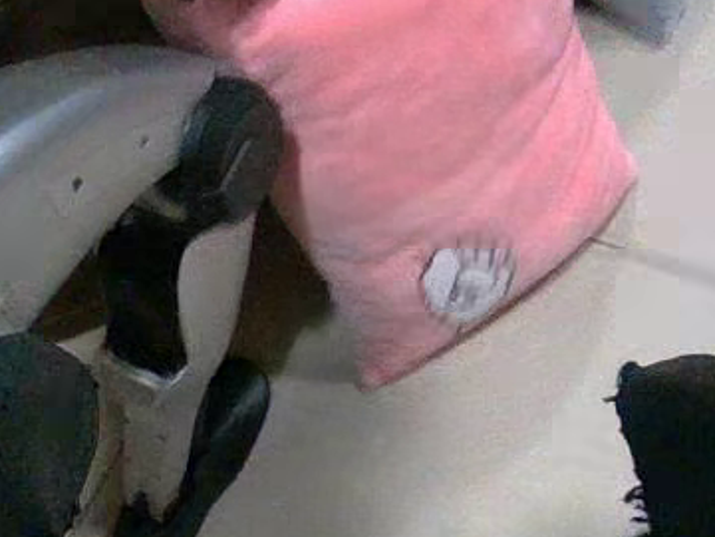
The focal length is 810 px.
The pillow at 429,112 lies at roughly 50.1 cm from the camera.
From the lens, the spot at 42,380 is about 8.7 cm away.
As the crow flies, the spot at 161,245 to the pillow at 429,112 is 18.0 cm.
Looking through the camera, the spot at 420,128 is about 50.4 cm away.
